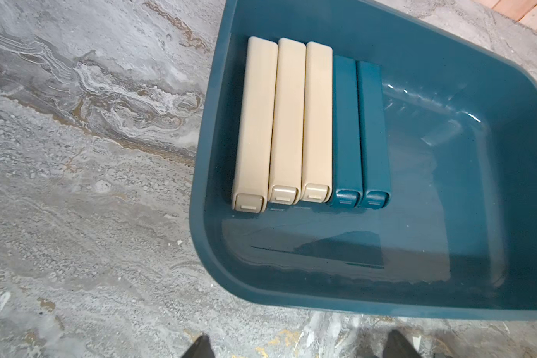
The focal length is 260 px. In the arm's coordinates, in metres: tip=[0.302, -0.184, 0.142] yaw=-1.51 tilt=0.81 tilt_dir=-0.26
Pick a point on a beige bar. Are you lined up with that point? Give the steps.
Beige bar: at (258, 98)
Where the gripper would land, going straight down: (250, 306)
Offset right in the picture ~ -0.008 m (measured in the arm's xy plane; from this camera angle, the point appears right of the landing spot)
Offset up in the picture ~ 0.154 m
Picture right, in the arm's axes = (cos(yaw), sin(yaw)) = (cos(-1.51), sin(-1.51)) = (0.061, -0.998)
Picture up, in the arm's axes = (-sin(yaw), cos(yaw)) = (0.998, 0.061)
Move = offset right * picture right + offset up * picture up = -0.008 * (0.061, -0.998) + 0.154 * (0.998, 0.061) = (0.153, 0.017) m
Target = tip + move = (0.302, -0.184) + (0.153, 0.017) = (0.455, -0.167) m
Length of the move = sqrt(0.153**2 + 0.017**2) = 0.154 m
Lined up (within 0.02 m)? 0.154 >= 0.02, so no
